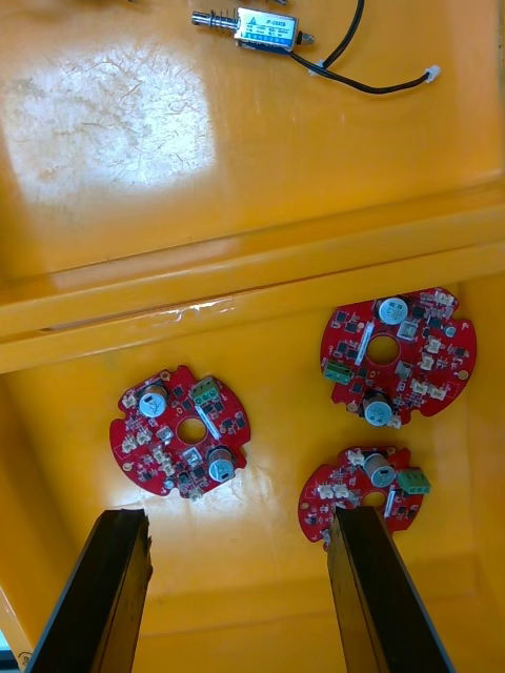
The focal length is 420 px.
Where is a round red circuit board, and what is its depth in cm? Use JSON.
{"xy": [318, 501], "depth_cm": 28.1}
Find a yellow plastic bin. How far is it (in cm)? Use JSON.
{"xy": [144, 187], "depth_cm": 23.8}
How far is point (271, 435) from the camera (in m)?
0.283
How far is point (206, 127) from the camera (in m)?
0.228
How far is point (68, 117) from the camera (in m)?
0.228
